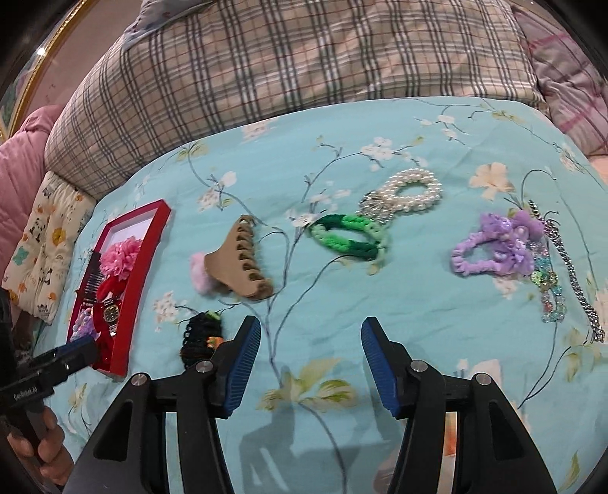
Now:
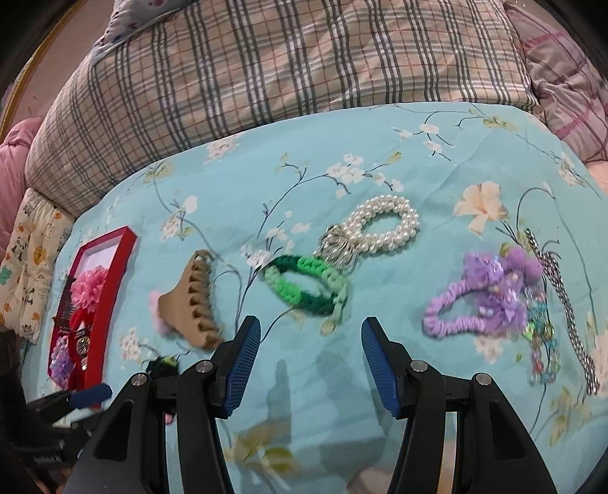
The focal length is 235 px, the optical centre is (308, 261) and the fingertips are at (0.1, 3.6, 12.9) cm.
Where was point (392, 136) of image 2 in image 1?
[414, 124]
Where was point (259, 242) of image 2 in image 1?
[303, 206]
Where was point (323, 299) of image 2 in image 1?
[369, 245]
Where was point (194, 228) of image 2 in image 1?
[234, 199]
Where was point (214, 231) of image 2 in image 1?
[255, 202]
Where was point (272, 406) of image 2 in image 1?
[325, 341]
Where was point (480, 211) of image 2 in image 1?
[490, 184]
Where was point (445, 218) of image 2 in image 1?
[462, 188]
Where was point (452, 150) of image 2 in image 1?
[466, 136]
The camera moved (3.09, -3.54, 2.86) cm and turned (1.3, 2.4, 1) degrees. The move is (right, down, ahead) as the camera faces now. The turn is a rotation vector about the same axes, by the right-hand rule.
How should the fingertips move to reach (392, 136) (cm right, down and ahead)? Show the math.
Match in image 1: (414, 124)
Lens distortion: too large to triangulate
Depth ≈ 24.2 cm
Right of the camera ≈ 10.1 cm
Down from the camera ≈ -15.0 cm
Offset = (right, down, depth) - fingertips = (10.1, -15.0, 24.2) - (0.1, 3.6, 12.9) = (10.0, -18.6, 11.3) cm
Between the fingers? no
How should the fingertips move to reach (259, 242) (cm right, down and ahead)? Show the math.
Match in image 1: (303, 206)
Lens distortion: small
Corrected for the turn = (303, 206) rotated by (-1.3, -2.4, -1) degrees = (292, 212)
Parallax in x = 292 - 259 = 33 px
Pixels from centre = 292 - 308 = -16 px
Depth = (focal length * move right - pixels from centre * move ahead) / parallax = (235 * 3.09 - (-16) * 2.86) / 33 = (726.15 - (-45.76)) / 33 = 771.91 / 33 = 23.4 cm
Right of the camera = (x - centre x) * depth / focal length = (259 - 308) * 23.4 / 235 = -4.9 cm
Down from the camera = (y - centre y) * depth / focal length = (242 - 261) * 23.4 / 235 = -1.9 cm
Offset = (right, down, depth) - fingertips = (-4.9, -1.9, 23.4) - (0.1, 3.6, 12.9) = (-5.0, -5.5, 10.5) cm
Between the fingers? no
